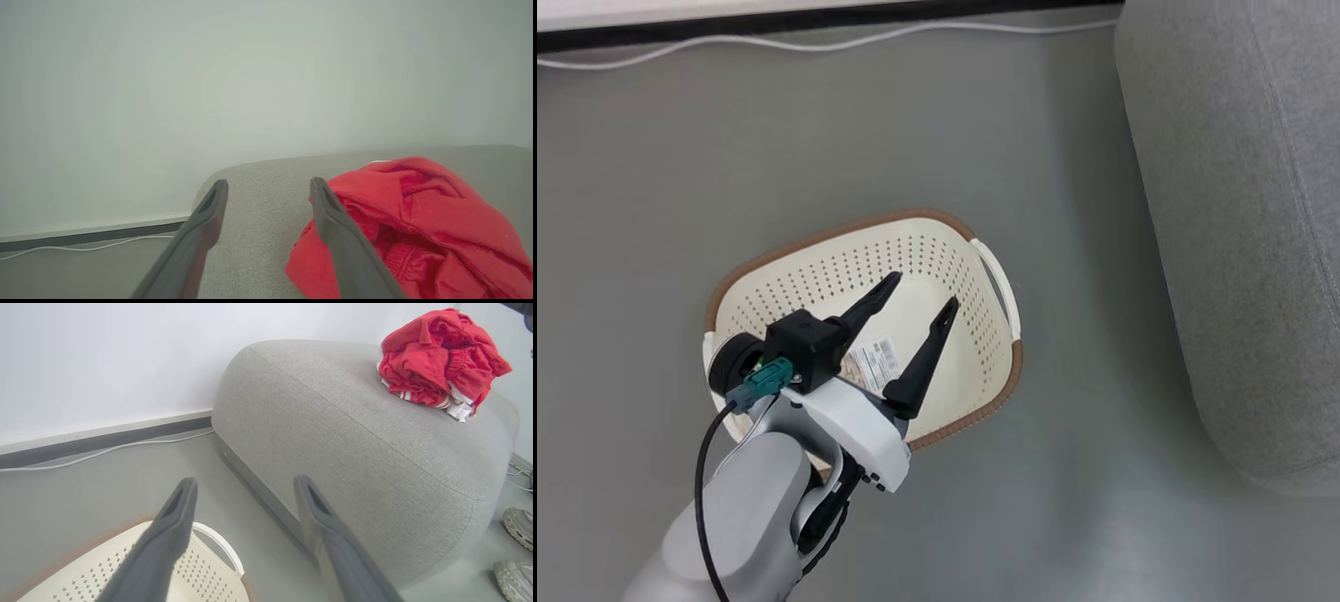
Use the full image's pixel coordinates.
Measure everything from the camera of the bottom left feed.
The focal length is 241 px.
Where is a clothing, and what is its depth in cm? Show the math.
Position in the image: (433, 360)
Edge pixels: (398, 329), (484, 399)
Apparent size = √((484 - 398)² + (399 - 329)²) = 111 px
True size ≈ 18.8 cm
Depth = focal length · true size / apparent size = 241 · 18.8 / 111 = 40.8 cm
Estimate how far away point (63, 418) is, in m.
0.545
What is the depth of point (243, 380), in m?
0.523
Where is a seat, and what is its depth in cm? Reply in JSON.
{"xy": [330, 415], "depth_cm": 40.5}
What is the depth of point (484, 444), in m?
0.402
